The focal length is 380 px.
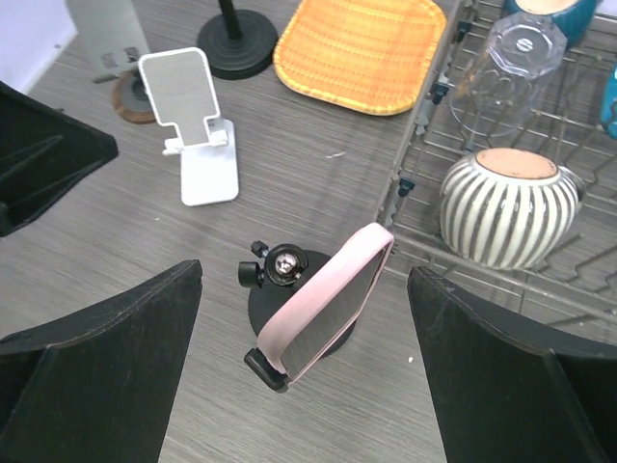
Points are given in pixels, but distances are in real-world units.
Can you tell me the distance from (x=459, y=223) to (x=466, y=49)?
0.29 meters

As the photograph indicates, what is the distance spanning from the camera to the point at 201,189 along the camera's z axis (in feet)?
1.42

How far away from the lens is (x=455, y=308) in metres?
0.10

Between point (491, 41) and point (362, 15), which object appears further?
point (362, 15)

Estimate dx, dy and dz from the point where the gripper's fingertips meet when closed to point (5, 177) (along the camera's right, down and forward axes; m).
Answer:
(-0.129, -0.041, 0.012)

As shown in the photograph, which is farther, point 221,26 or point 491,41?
point 221,26

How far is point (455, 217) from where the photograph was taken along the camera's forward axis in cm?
29.8

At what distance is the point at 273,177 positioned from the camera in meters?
0.44

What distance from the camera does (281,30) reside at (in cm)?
51.8

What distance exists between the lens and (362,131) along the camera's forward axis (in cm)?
45.6

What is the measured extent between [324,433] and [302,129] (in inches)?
13.07

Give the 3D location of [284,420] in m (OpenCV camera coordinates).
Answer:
(-0.024, 0.177, 0.353)

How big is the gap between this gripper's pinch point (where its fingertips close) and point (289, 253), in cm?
7.5

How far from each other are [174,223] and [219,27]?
0.28 meters

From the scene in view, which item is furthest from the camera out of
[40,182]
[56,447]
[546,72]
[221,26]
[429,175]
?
[221,26]

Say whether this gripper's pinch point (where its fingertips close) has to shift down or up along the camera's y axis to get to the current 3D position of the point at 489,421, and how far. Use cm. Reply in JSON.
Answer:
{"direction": "down", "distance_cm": 2.4}

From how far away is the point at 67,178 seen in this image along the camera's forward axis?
0.630 ft

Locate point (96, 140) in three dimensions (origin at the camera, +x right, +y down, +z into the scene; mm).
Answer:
(-114, -49, 201)

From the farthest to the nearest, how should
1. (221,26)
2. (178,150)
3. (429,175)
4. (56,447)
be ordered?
1. (221,26)
2. (429,175)
3. (178,150)
4. (56,447)

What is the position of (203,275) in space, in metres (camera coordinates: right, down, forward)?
(-0.114, 0.048, 0.405)

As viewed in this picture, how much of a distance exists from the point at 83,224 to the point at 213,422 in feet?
0.88

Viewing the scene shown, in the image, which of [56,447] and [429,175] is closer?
[56,447]

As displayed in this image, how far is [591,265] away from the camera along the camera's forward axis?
384mm

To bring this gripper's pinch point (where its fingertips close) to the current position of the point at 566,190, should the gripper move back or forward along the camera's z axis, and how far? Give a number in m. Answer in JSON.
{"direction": "forward", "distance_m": 0.123}

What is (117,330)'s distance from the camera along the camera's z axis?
0.09m

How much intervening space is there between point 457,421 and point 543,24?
0.37 metres

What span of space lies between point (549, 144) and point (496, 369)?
1.414 ft
